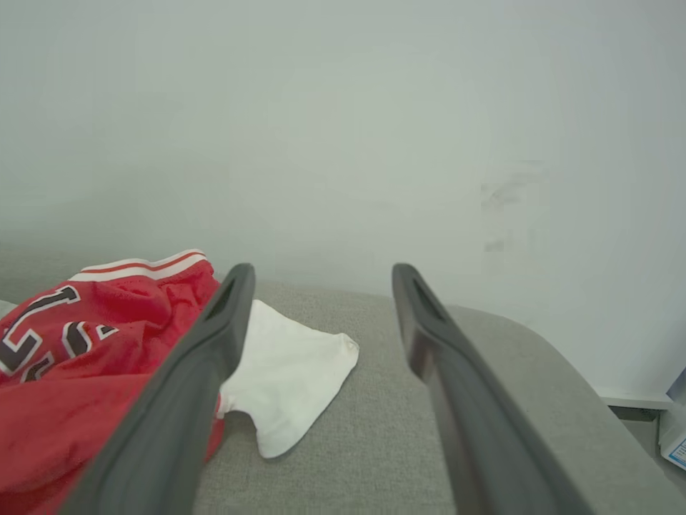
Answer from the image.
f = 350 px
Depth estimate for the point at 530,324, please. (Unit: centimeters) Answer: 68.2
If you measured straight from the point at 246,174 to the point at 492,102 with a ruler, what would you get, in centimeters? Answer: 37.5
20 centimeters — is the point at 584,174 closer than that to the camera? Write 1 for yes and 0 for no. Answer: 0
